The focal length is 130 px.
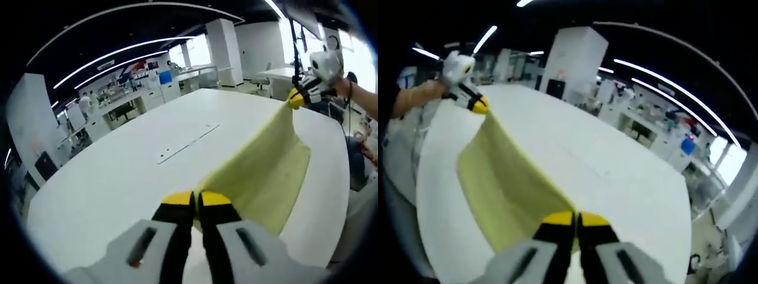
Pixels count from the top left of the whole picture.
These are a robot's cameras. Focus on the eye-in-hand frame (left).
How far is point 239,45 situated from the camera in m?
3.45

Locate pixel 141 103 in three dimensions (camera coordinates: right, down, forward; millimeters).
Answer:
(-1013, -707, 2150)

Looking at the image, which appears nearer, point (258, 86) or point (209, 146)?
point (209, 146)

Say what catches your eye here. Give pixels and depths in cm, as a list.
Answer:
- blue box (165, 78): 224.7 cm

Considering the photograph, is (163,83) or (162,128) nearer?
(162,128)

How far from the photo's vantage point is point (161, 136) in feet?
1.80

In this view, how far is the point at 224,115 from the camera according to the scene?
57.9 centimetres

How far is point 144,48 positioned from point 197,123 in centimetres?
598.3

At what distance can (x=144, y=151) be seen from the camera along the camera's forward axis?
48.2 centimetres

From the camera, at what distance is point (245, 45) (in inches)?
130.54

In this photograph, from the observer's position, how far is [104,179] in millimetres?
378

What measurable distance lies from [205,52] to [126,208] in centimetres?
565.0

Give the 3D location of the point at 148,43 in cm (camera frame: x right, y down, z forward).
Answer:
(-198.3, -417.7, 396.1)

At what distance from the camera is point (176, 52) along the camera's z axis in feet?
17.29

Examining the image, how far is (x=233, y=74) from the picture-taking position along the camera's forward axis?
3530 mm

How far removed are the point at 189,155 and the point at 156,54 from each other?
6.87 m

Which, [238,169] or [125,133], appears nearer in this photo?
[238,169]

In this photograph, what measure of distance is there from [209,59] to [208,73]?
272.9cm
